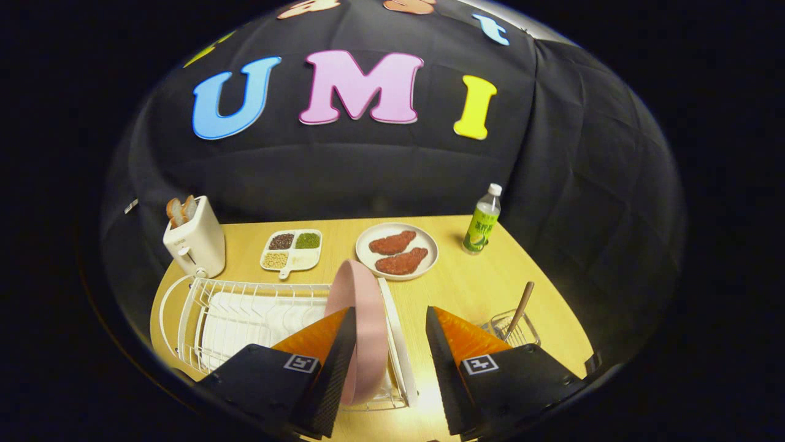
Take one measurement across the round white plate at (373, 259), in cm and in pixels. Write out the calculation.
Physical span ≈ 19.2 cm
Opposite edges: (356, 251), (438, 251)
Span in the image = 438 − 356 = 82 px
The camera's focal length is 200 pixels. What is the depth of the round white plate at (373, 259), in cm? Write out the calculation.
Distance = focal length × physical span / span in the image = 200 × 19.2 / 82 = 46.8 cm
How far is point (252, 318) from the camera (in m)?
0.266
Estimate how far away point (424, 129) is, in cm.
57.1
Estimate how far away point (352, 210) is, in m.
0.672
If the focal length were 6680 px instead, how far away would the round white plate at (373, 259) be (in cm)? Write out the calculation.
Distance = focal length × physical span / span in the image = 6680 × 19.2 / 82 = 1564.1 cm
